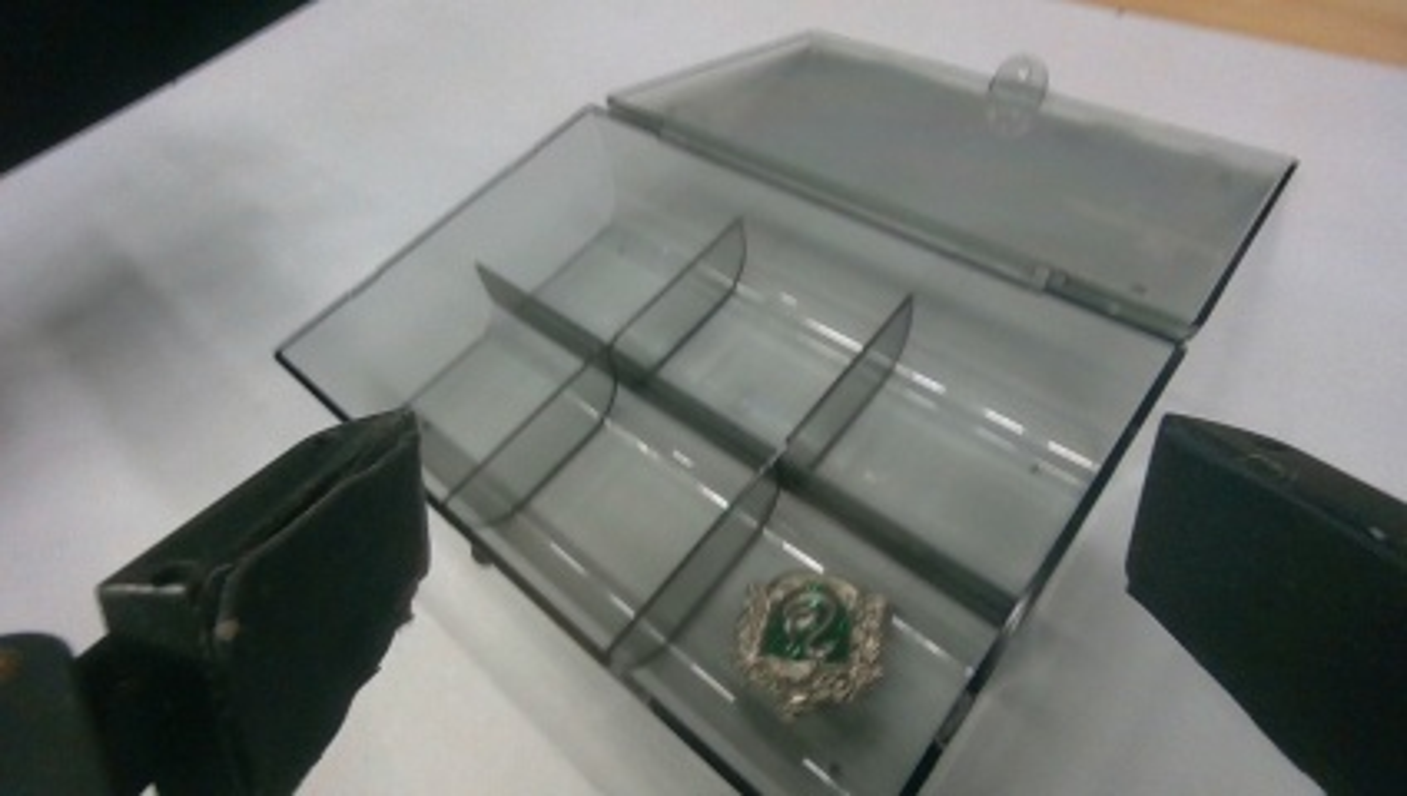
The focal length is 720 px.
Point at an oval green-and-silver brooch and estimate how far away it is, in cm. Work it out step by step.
Location: (814, 621)
Edge pixels: (738, 645), (881, 645)
Span in pixels = 881 - 738 = 143 px
Physical span ≈ 3.2 cm
Distance from the camera = focal length * physical span / span in pixels = 720 * 3.2 / 143 = 16.1 cm
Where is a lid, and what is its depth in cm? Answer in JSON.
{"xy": [1096, 203], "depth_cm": 23.1}
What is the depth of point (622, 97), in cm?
31.1
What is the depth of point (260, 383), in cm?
24.8
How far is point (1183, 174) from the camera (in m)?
0.232
